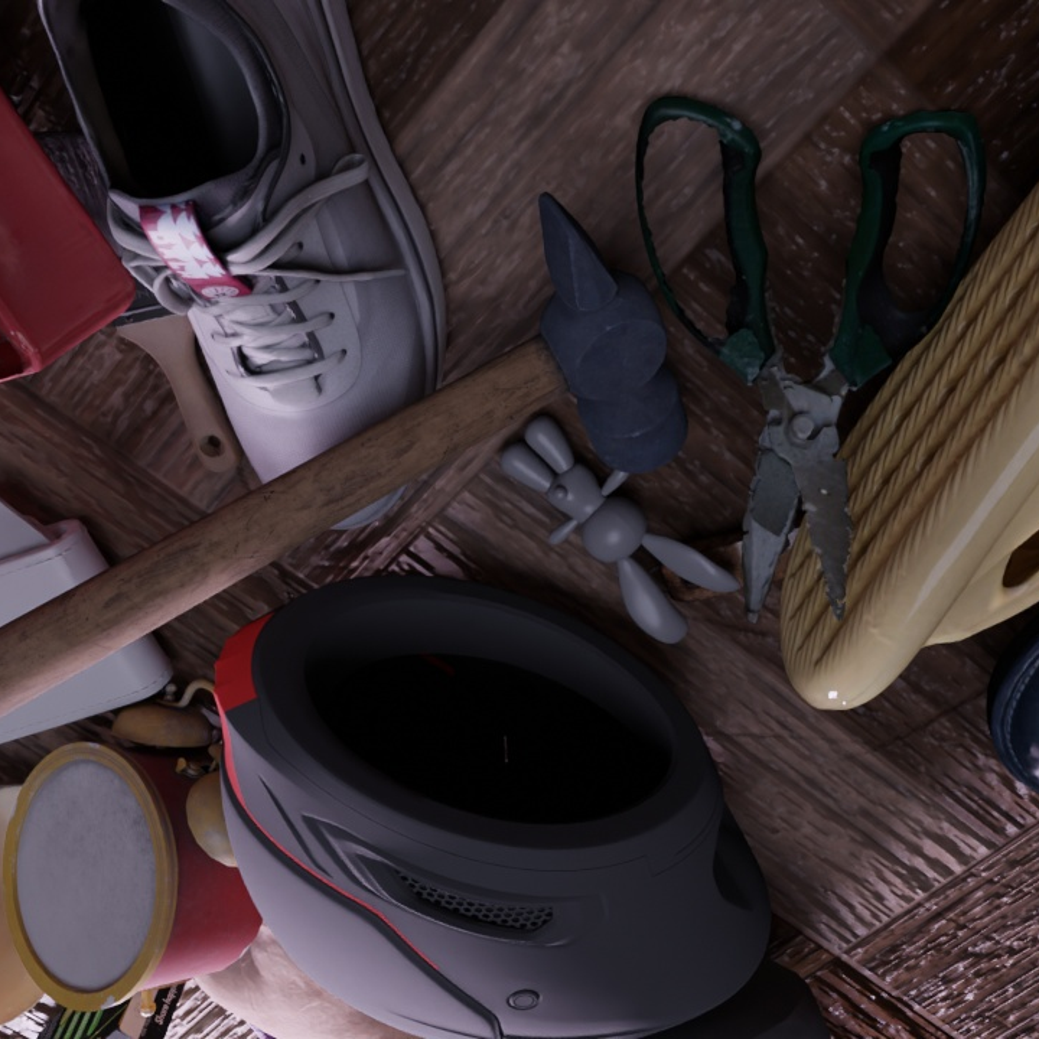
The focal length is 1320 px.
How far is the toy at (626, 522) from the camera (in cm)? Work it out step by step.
Edges: (500, 456), (687, 630)
Physical span across the line of sight ~ 10.7 cm
Span in pixels = sqrt((687 - 500)**2 + (630 - 456)**2) = 255 px
Distance = focal length * physical span / span in pixels = 1320 * 10.7 / 255 = 55.4 cm
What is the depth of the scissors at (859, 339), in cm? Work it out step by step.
Edges: (751, 130), (751, 618)
Physical span across the line of sight ~ 17.2 cm
Span in pixels = 618 - 130 = 488 px
Distance = focal length * physical span / span in pixels = 1320 * 17.2 / 488 = 46.5 cm
